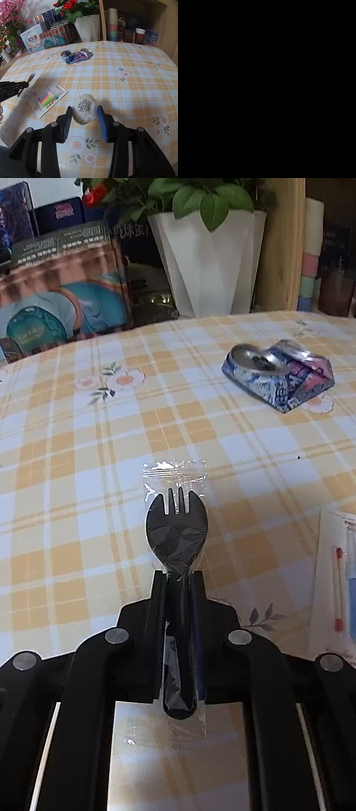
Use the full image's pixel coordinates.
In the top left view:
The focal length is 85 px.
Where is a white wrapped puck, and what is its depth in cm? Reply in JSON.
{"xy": [84, 107], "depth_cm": 11.7}
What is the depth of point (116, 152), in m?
0.04
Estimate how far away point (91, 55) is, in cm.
33.5
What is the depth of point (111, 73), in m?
0.25
